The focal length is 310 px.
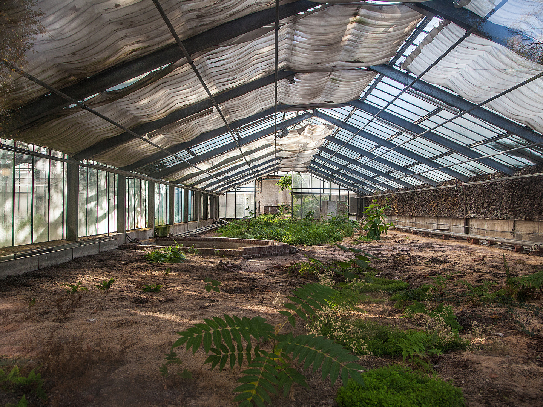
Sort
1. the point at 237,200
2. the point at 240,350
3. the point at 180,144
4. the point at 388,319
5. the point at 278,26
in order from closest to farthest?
the point at 240,350
the point at 388,319
the point at 278,26
the point at 180,144
the point at 237,200

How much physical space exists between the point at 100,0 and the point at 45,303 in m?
4.51

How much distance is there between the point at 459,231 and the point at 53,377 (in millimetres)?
21561

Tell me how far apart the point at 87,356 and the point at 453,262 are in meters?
10.00

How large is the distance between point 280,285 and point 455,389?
4.41m

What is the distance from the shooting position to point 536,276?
425cm

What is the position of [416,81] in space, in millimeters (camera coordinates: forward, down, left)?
(10409, -4151, -4919)

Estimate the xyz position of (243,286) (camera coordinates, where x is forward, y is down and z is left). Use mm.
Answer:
(6154, 1664, 569)

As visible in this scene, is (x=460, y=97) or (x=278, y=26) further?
(x=460, y=97)

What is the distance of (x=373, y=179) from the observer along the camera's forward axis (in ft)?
95.7

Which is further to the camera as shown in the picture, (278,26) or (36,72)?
(278,26)

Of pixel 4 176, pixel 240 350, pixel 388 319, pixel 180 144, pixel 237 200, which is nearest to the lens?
pixel 240 350

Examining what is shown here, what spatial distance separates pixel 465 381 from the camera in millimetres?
2584

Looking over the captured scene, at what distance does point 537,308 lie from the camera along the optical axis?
13.8 ft

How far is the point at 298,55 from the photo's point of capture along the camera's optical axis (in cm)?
821

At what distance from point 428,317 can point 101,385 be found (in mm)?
3527

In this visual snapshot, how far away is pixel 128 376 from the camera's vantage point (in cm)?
246

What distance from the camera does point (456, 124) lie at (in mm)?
12816

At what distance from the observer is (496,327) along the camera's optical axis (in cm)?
390

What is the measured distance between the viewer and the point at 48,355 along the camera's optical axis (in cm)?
252

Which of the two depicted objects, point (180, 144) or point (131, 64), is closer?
point (131, 64)

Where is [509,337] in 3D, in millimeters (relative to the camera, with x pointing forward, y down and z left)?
(3516, 1541, -2727)

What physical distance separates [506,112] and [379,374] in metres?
10.7
